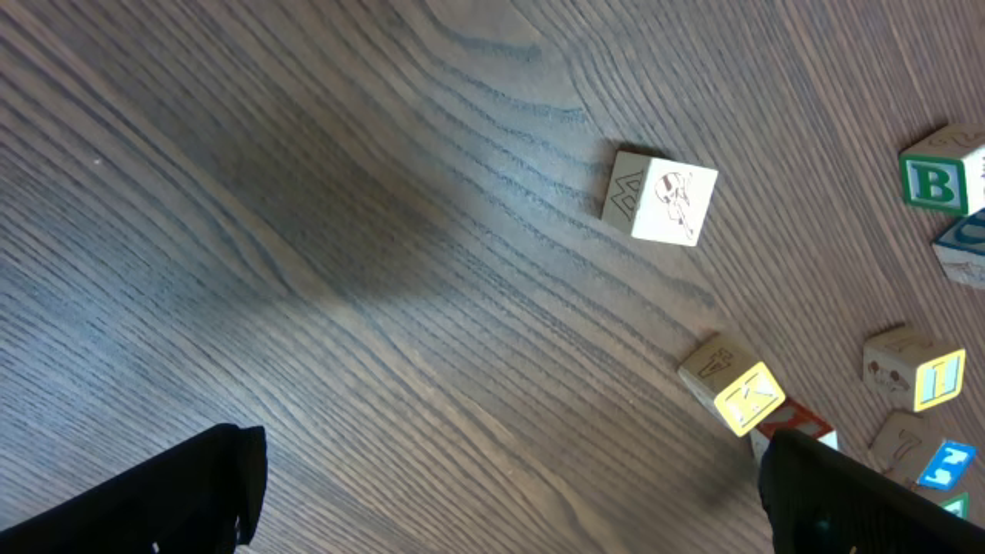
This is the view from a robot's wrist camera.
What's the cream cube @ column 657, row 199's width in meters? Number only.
0.039

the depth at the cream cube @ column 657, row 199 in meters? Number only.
0.190

